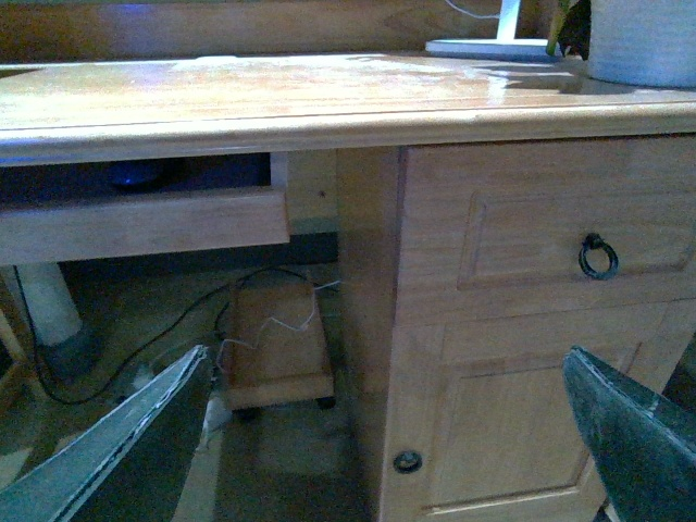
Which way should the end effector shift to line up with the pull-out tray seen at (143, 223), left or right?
From what I can see, left.
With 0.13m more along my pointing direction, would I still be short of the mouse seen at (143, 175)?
Yes.
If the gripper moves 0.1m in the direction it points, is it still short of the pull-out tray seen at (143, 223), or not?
Yes.
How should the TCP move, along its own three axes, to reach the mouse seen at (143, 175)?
Shift 0.169m to the left, 0.038m down and 0.250m forward.
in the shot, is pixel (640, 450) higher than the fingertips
No.
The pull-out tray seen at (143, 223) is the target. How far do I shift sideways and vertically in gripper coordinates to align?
You'd move 0.169m to the left and 0.070m down.
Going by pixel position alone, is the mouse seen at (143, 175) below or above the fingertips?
The mouse seen at (143, 175) appears above the fingertips in the camera image.
